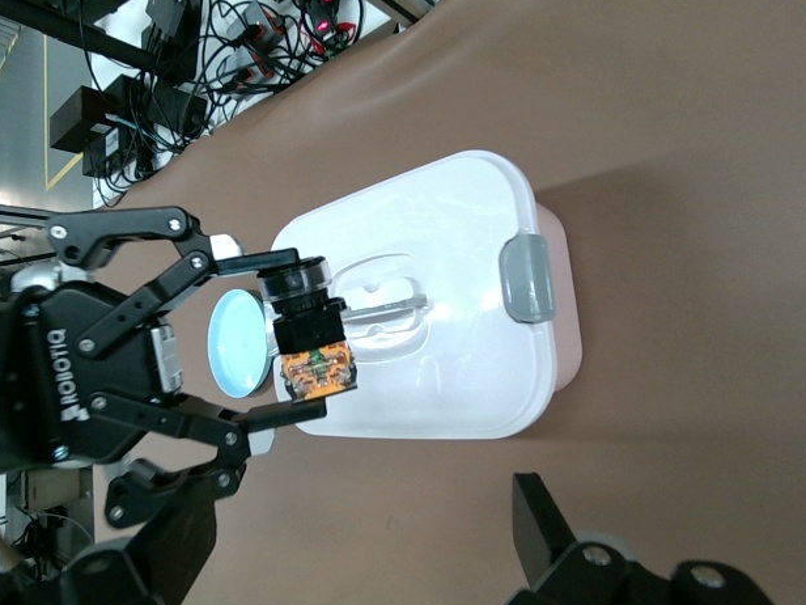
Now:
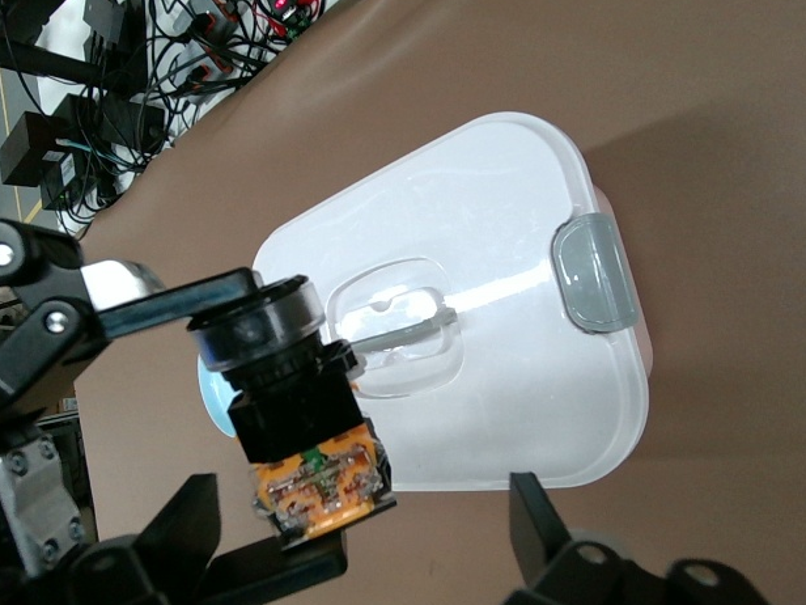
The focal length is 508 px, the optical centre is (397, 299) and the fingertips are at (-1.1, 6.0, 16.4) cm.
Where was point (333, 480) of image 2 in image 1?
[325, 369]
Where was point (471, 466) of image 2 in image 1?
[421, 418]
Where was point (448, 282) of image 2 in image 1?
[423, 274]
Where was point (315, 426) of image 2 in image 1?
[320, 337]
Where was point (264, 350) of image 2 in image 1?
[296, 293]
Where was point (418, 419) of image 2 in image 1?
[387, 379]
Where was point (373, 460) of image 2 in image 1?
[347, 361]
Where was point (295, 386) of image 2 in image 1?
[311, 315]
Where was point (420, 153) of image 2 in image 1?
[414, 173]
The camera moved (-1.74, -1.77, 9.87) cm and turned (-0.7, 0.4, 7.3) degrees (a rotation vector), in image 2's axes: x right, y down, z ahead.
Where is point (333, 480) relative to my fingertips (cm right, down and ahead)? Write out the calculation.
Match in image 1: (325, 369)
Lens distortion: small
With the camera's turn undone = (325, 369) rotated by (0.7, -0.4, -7.3) degrees = (331, 372)
Parallax in y = 372 - 480 = -108 px
Pixels from centre = 372 - 299 = 73 px
Depth = (focal length * move down - pixels from centre * move ahead) / parallax = (508 * (-1.77) - 73 * 9.87) / (-108) = (-899.16 - 720.51) / (-108) = -1619.67 / (-108) = 15.0 cm
Right of the camera = (x - centre x) * depth / focal length = (333 - 397) * 15.0 / 508 = -1.9 cm
Down from the camera = (y - centre y) * depth / focal length = (480 - 299) * 15.0 / 508 = 5.3 cm
From the fingertips = (right, down, depth) - fingertips = (-1.9, 5.3, 15.0) - (-1.1, 6.0, 16.4) = (-0.8, -0.7, -1.4) cm
Between the fingers? yes
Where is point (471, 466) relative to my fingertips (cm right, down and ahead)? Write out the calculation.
Match in image 1: (421, 418)
Lens distortion: small
With the camera's turn undone = (421, 418) rotated by (0.7, -0.4, -7.3) degrees = (432, 408)
Parallax in y = 408 - 466 = -58 px
Pixels from centre = 408 - 299 = 109 px
Depth = (focal length * move down - pixels from centre * move ahead) / parallax = (508 * (-1.77) - 109 * 9.87) / (-58) = (-899.16 - 1075.83) / (-58) = -1974.99 / (-58) = 34.1 cm
Right of the camera = (x - centre x) * depth / focal length = (471 - 397) * 34.1 / 508 = 5.0 cm
Down from the camera = (y - centre y) * depth / focal length = (466 - 299) * 34.1 / 508 = 11.2 cm
From the fingertips = (right, down, depth) - fingertips = (5.0, 11.2, 34.1) - (-1.1, 6.0, 16.4) = (6.1, 5.2, 17.7) cm
Between the fingers? no
